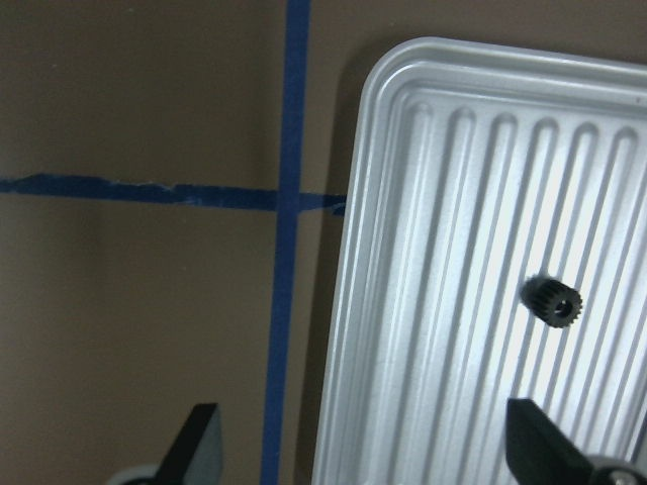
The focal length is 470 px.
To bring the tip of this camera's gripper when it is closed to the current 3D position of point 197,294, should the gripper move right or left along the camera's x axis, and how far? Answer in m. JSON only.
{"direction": "left", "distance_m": 0.073}

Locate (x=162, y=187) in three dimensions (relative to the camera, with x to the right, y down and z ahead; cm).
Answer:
(-7.4, -2.5, 21.3)

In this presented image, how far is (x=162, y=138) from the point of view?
20.8 cm

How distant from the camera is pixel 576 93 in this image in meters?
0.21

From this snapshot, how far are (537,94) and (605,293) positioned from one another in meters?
0.11

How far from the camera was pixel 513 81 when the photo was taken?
0.21m

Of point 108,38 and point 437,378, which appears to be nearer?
point 108,38

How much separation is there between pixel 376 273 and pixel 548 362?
106 mm

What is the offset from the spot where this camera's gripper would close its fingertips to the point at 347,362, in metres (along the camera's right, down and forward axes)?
(-0.001, 0.003, 0.080)

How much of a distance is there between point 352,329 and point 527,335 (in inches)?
3.60

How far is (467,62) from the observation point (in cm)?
20.7

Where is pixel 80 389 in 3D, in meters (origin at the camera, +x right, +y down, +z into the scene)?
(-0.123, 0.074, 0.235)

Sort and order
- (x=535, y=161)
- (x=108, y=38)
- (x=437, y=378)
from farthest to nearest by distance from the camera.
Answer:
(x=437, y=378) > (x=535, y=161) > (x=108, y=38)

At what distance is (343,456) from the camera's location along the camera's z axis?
0.25 metres

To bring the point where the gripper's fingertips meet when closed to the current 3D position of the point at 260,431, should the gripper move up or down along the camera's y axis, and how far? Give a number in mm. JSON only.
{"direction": "down", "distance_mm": 42}

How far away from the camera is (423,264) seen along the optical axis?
0.754 feet

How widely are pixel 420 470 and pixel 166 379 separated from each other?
5.74 inches

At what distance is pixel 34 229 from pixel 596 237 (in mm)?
268

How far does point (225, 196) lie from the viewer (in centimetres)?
21.6

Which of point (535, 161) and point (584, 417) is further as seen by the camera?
point (584, 417)

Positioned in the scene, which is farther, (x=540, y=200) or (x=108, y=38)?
(x=540, y=200)

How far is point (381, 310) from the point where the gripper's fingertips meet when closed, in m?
0.08

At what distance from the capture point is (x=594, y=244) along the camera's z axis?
234 mm

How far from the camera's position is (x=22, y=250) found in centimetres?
21.6

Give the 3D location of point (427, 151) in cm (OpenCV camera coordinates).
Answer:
(4.7, -4.2, 21.6)

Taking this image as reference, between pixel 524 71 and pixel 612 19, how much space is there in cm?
4.6

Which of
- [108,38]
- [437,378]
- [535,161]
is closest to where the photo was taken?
[108,38]
